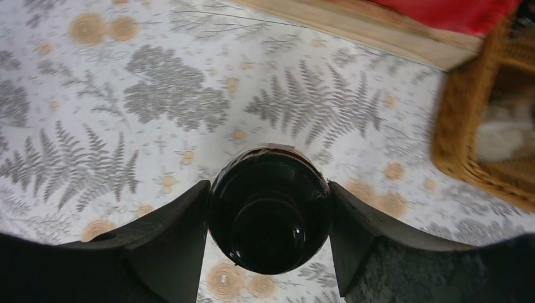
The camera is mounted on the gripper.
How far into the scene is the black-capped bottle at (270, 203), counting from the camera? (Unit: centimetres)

approximately 9 centimetres

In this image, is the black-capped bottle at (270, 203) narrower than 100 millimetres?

yes

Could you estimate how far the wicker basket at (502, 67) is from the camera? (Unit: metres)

approximately 0.27 metres

